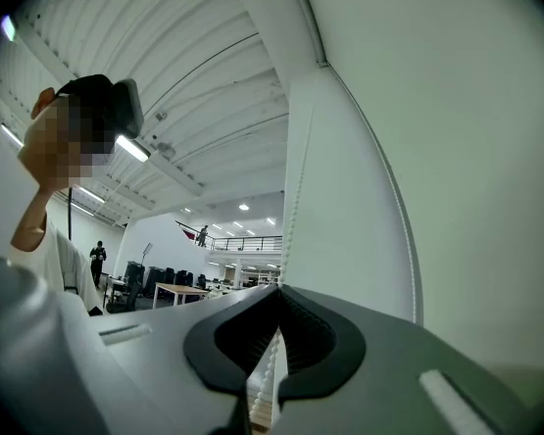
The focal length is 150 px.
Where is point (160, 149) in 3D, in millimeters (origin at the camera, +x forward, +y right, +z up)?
(1191, -1092, 659)

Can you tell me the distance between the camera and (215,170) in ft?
6.40

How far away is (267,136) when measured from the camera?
1.41 metres

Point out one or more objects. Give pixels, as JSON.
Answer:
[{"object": "beads", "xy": [299, 178]}]

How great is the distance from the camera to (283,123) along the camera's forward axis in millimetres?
1259

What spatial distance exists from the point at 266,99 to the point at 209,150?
3.005 feet

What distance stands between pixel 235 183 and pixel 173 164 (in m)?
0.95

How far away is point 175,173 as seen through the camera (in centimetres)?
190.4

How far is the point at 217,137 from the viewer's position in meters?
1.46

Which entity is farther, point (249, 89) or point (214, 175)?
point (214, 175)

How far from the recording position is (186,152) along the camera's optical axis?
165.0 cm

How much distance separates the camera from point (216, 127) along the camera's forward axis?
52.92 inches

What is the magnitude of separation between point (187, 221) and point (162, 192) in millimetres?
1835

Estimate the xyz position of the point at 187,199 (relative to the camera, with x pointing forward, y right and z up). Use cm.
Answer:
(238.0, -145.5, 31.5)

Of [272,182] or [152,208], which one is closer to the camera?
[272,182]

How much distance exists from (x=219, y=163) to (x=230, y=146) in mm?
344

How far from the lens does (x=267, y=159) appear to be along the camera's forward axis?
5.554 ft

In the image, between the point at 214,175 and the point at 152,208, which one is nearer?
the point at 214,175
